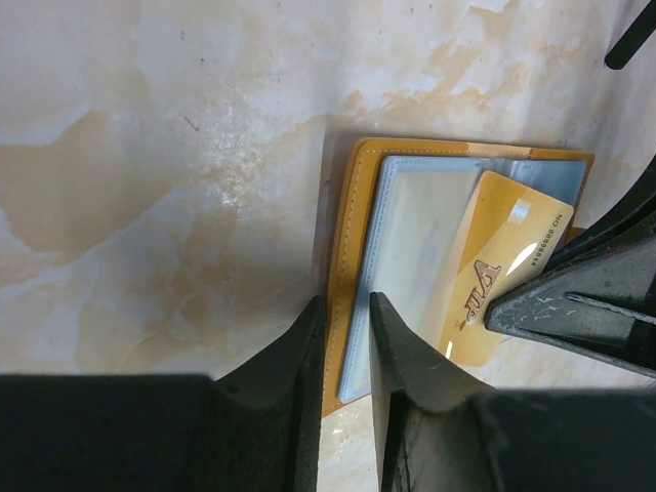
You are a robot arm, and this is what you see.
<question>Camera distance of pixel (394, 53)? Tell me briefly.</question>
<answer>0.136 m, roughly.</answer>
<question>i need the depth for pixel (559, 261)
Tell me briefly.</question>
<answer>Depth: 0.192 m.</answer>
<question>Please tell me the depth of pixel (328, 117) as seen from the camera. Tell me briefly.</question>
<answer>Looks like 0.130 m.</answer>
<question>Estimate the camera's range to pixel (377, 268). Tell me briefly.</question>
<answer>Depth: 0.153 m.</answer>
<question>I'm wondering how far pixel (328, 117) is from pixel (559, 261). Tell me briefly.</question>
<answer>~0.128 m</answer>
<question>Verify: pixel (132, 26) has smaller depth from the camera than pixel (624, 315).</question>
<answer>Yes.</answer>
